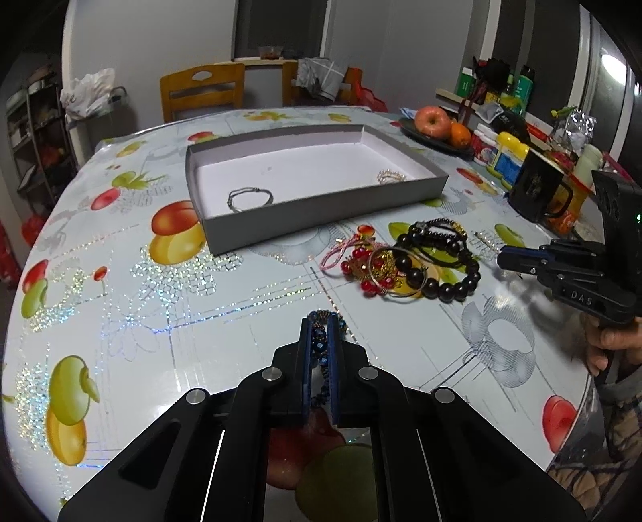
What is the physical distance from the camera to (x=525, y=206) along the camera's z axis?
0.32 meters

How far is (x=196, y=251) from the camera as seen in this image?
191 mm

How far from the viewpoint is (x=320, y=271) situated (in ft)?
0.63

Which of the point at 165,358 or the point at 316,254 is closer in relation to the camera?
the point at 165,358

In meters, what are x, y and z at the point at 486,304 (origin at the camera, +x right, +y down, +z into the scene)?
(0.148, 0.035, 0.183)

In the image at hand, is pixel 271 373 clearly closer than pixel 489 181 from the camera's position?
Yes

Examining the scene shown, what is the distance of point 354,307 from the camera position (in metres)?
0.17

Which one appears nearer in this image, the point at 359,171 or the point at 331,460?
the point at 331,460

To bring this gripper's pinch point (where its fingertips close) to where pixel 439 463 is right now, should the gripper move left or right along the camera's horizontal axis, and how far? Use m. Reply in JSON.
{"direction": "right", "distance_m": 0.029}

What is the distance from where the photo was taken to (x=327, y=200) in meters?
0.20

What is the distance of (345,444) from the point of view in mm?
107

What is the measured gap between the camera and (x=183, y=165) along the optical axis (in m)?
0.30

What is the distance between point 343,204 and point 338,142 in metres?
0.22

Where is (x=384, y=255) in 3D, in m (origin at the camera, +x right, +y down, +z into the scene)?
(0.050, -0.008, 0.193)

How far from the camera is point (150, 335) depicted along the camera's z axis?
0.13 metres

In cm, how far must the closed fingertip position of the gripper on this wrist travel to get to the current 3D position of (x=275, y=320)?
4.0

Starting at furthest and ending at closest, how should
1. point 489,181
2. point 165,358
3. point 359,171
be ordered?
point 489,181 > point 359,171 > point 165,358

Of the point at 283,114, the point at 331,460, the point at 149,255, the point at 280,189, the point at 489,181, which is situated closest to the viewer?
the point at 331,460

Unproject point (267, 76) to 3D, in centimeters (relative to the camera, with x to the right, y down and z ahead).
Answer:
(-28.6, -100.0, 100.8)

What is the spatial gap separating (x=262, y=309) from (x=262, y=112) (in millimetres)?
558

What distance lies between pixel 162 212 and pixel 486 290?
33.9 centimetres

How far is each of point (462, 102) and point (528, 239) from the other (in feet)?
2.88

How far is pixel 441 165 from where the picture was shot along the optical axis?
1.332 ft

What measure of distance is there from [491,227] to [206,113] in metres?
1.25

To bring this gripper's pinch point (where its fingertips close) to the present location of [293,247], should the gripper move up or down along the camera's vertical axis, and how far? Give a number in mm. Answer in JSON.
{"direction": "up", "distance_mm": 50}

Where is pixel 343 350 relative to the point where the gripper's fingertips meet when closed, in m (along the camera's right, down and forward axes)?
(0.008, -0.003, -0.043)
